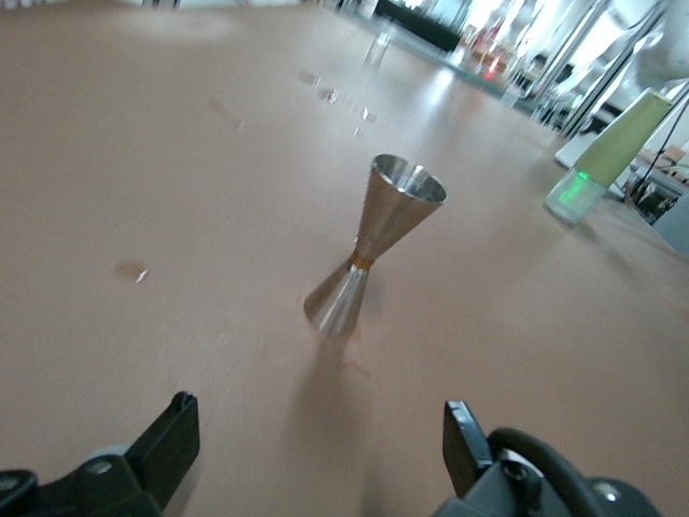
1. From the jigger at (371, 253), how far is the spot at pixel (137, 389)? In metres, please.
0.150m
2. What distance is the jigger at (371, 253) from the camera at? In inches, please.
10.4in
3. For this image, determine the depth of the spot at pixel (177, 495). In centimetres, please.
17.6cm
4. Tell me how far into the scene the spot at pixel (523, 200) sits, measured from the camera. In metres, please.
0.747m
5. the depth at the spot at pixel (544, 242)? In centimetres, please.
62.5cm
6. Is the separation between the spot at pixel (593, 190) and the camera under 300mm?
Nope
